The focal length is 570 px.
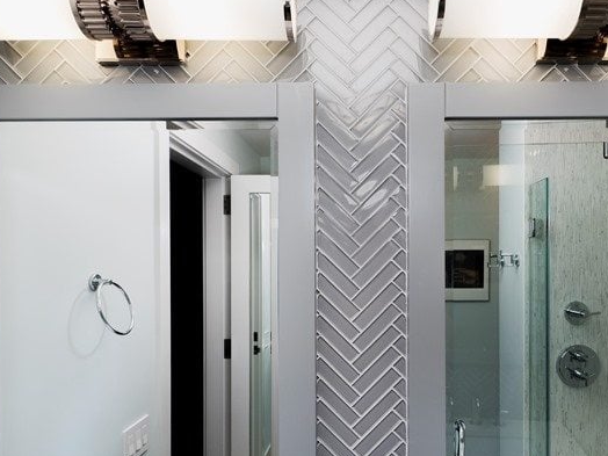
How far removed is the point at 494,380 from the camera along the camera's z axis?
42.7 inches

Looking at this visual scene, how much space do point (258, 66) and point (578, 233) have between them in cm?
71

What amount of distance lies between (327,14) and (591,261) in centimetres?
71

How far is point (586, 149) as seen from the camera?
3.60 feet

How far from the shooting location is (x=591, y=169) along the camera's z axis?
3.59ft

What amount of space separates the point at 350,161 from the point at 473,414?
552mm

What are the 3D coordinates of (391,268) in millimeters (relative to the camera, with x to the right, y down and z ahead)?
(173, 80, 1115)

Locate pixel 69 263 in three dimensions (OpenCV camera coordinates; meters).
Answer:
(-0.46, 0.07, 1.15)

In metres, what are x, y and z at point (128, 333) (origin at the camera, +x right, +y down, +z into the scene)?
(-0.35, 0.21, 1.14)

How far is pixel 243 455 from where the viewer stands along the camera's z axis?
1.09 metres

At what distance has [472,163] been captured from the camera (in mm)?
1101

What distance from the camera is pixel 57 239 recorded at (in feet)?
3.78

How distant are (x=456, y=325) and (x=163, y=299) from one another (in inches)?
22.6

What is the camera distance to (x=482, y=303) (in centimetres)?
108

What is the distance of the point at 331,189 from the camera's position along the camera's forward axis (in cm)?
113

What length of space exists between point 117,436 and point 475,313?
2.41 feet

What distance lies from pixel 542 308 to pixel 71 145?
971 millimetres

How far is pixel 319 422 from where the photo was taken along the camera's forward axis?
110cm
